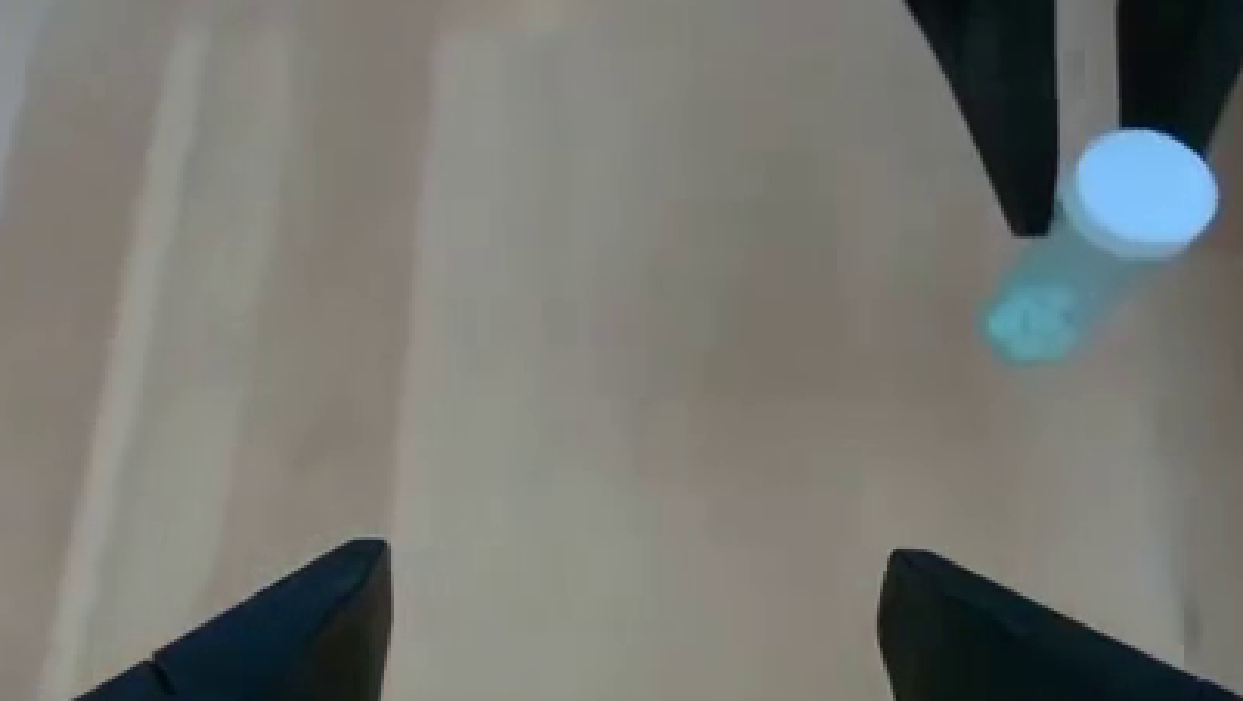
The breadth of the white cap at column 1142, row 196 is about 3 cm.
